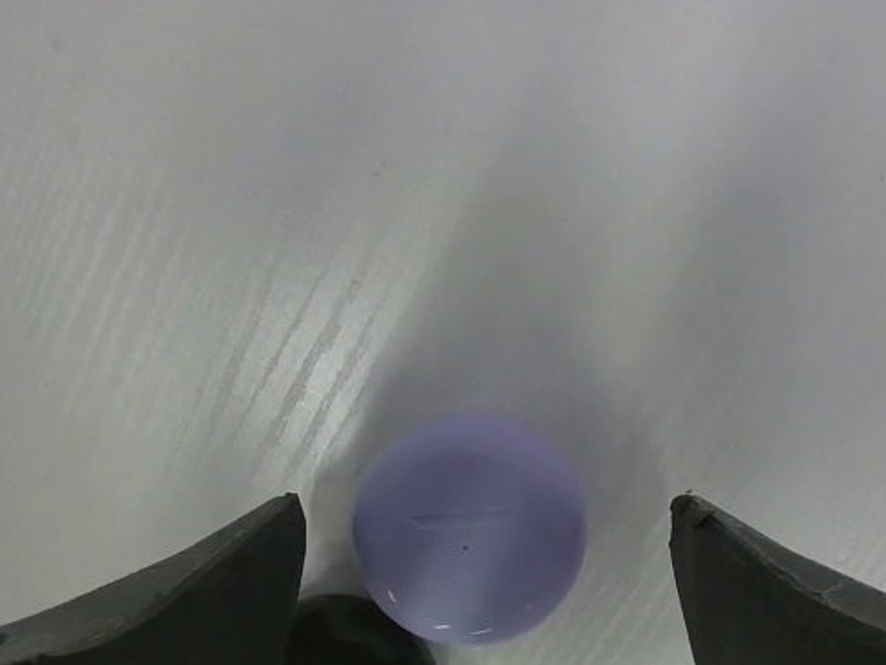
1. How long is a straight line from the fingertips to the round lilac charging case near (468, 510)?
About 0.9 centimetres from the round lilac charging case near (468, 510).
